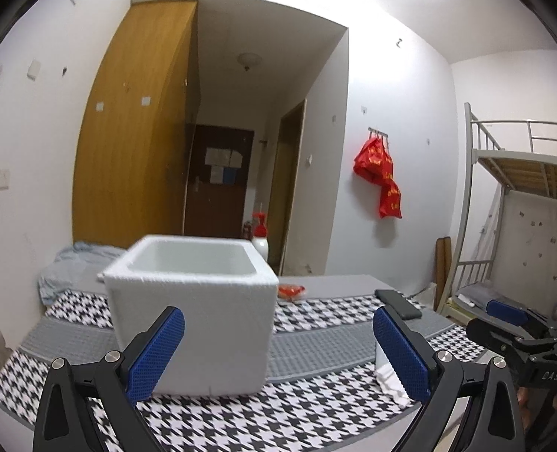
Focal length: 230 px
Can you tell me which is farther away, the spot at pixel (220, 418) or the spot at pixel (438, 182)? I think the spot at pixel (438, 182).
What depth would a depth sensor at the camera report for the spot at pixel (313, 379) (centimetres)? About 27 cm from the camera.
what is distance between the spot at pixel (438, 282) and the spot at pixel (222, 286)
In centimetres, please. About 250 cm apart.
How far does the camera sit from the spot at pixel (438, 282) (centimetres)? About 192 cm from the camera.
